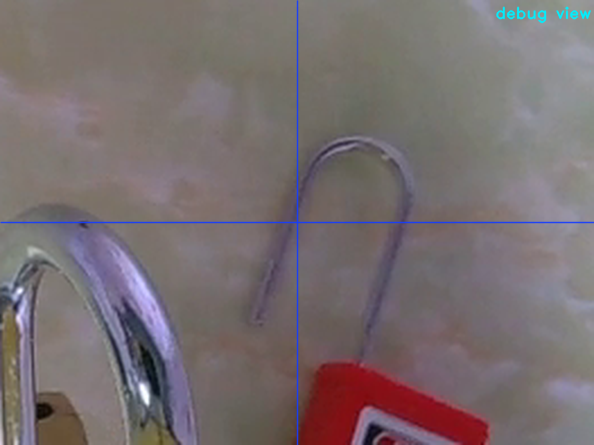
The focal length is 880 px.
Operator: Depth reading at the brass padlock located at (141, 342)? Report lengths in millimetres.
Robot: 79
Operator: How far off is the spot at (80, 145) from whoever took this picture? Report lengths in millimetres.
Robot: 214
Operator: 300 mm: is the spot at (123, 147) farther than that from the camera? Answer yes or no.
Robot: No.
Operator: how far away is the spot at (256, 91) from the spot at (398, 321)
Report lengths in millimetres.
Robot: 71
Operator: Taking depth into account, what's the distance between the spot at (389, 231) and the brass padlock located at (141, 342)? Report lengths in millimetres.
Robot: 167
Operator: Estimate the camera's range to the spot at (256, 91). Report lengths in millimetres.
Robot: 233
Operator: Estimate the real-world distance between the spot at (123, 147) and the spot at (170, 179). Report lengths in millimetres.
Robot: 14
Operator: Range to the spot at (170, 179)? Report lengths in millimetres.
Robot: 221
